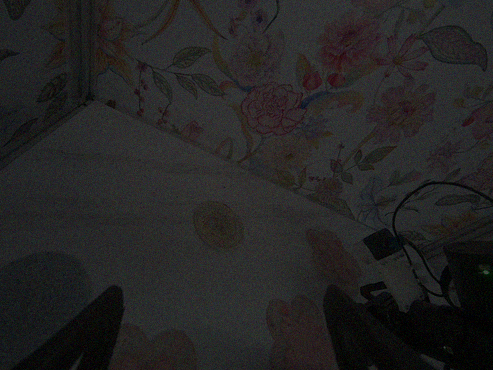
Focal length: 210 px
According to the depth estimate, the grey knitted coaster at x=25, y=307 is 22.6 cm from the camera.
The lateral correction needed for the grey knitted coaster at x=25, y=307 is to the left.
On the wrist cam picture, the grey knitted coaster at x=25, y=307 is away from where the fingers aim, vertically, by 13.0 cm down.
